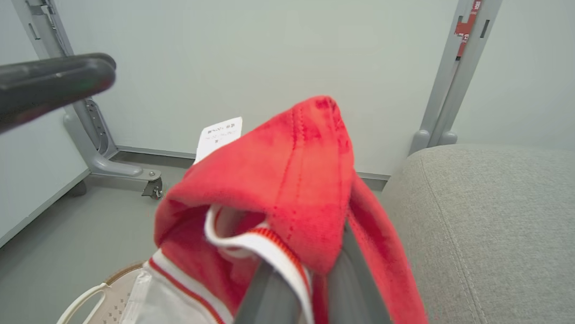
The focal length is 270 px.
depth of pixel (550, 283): 7.8in.
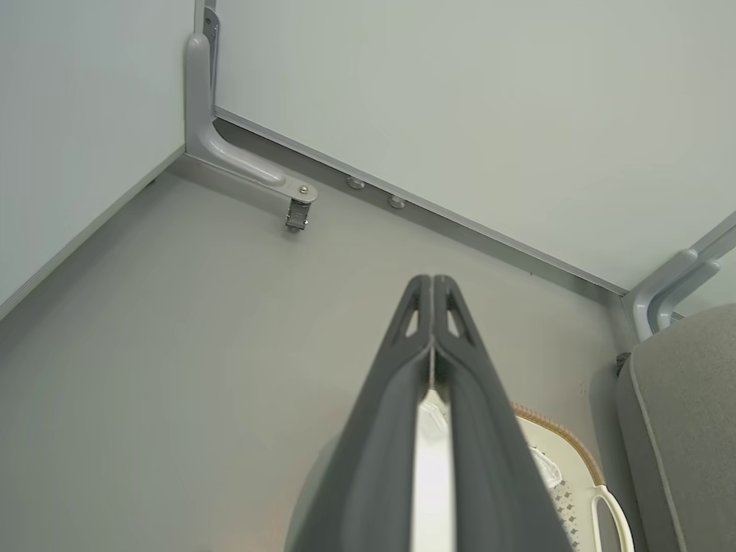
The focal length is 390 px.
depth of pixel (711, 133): 22.8in.
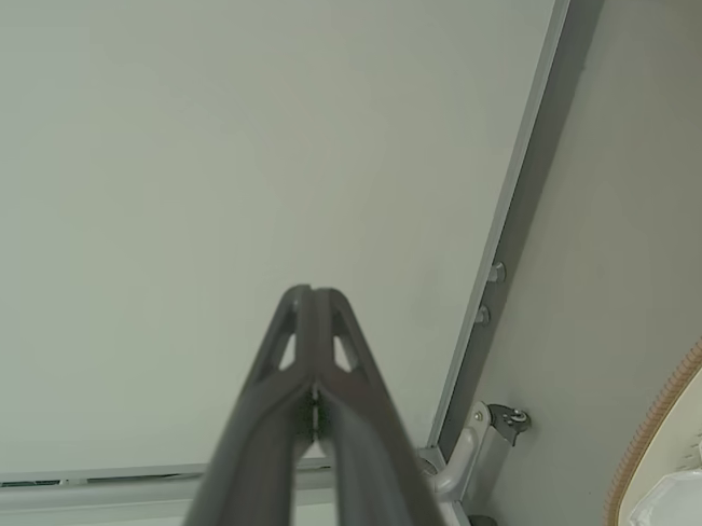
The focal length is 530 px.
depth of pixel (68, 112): 24.8in.
